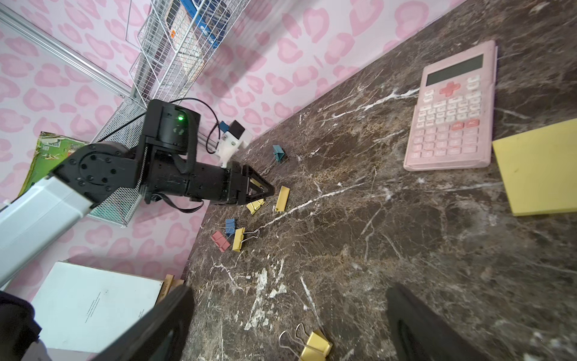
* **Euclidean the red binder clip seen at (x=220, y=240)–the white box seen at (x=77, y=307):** 0.406 meters.
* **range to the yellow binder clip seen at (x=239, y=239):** 0.492 meters.
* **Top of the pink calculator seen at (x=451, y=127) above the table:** 0.018 meters.
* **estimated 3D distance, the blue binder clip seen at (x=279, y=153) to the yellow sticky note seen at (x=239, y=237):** 0.223 meters.
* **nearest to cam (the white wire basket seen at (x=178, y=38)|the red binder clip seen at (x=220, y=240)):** The white wire basket.
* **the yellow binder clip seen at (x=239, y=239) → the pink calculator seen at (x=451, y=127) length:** 0.443 meters.
